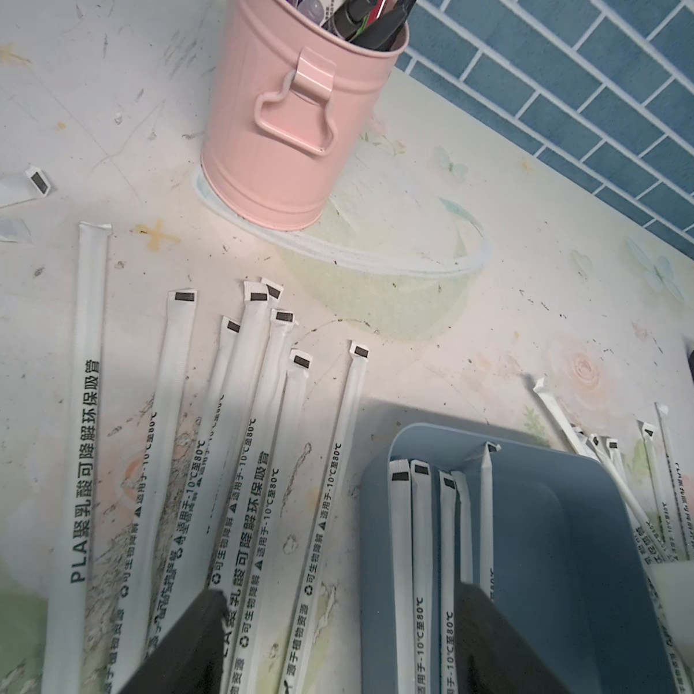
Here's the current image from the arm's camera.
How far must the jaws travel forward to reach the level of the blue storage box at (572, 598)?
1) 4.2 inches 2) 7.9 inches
1) 4.2 inches

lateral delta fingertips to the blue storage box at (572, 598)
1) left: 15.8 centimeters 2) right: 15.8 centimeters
2) right: 15.8 centimeters

